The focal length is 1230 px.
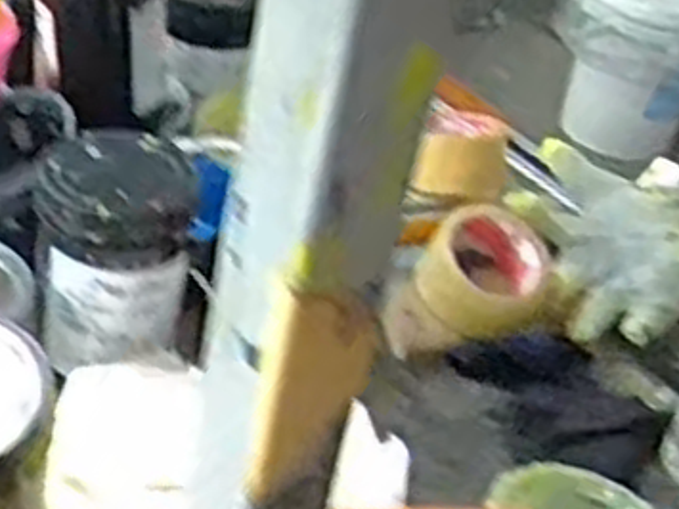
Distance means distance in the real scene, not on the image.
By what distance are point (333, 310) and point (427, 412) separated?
679mm

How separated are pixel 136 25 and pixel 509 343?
39.6 centimetres

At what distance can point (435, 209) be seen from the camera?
3.477ft

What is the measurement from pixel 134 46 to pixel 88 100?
0.078 metres

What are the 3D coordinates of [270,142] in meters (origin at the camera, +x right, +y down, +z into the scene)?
(-0.015, -0.024, 0.267)

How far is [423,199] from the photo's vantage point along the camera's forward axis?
105.9 centimetres

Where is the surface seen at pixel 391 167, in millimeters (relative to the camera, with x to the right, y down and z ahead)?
(11, -19, 267)

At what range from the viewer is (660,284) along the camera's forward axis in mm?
1046

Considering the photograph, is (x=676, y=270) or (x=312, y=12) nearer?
(x=312, y=12)

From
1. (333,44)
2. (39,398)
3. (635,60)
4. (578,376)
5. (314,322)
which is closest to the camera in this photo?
(333,44)

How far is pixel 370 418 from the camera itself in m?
0.906

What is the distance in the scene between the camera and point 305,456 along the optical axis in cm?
31.0

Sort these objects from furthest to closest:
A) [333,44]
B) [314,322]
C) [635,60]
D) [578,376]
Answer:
[635,60], [578,376], [314,322], [333,44]

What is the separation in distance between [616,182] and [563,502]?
37.1cm

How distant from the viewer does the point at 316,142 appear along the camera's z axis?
10.09 inches

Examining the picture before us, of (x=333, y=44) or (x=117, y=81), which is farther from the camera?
(x=117, y=81)

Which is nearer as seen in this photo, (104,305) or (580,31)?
(104,305)

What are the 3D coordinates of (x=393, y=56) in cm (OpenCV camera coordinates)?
(1.1, -4.0, 25.1)

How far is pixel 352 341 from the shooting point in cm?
29.6

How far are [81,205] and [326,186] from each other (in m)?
0.577

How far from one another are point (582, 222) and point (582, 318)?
8.9 cm

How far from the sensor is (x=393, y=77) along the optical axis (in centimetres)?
25.5

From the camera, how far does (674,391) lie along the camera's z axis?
3.313 ft
